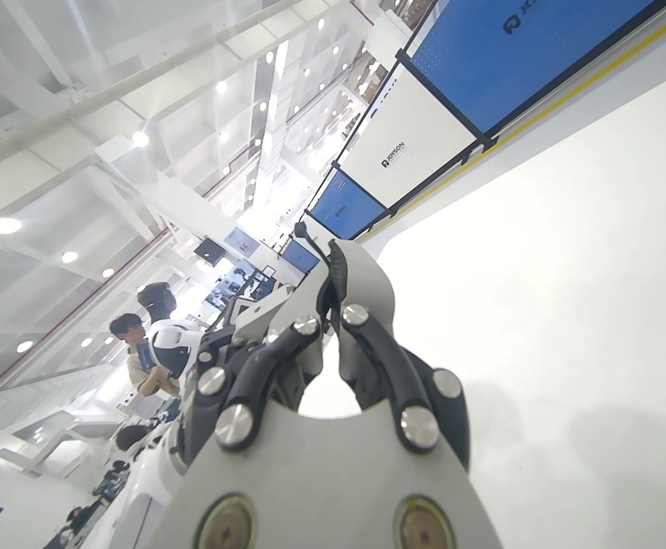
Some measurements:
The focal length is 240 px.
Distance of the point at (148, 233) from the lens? About 4.37 m.
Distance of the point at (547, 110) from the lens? About 1.35 m.
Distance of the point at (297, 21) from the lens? About 3.61 m.
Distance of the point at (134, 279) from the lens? About 4.67 m.
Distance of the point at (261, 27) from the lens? About 3.39 m.
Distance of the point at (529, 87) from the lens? About 1.33 m.
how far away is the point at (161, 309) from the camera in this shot About 1.32 m.
